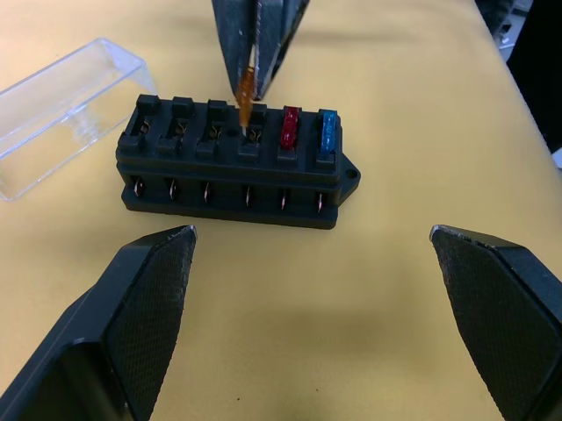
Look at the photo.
the red fuse at pixel (290, 127) camera depth = 14cm.
distance between the blue fuse at pixel (327, 133) and the spot at pixel (552, 298) = 9cm.
more distant of the spot at pixel (517, 375) / the blue fuse at pixel (327, 133) = The blue fuse at pixel (327, 133).
depth to the spot at pixel (358, 266) = 13cm.
the spot at pixel (349, 347) camera depth = 12cm.
the spot at pixel (181, 268) distance from lens = 9cm.
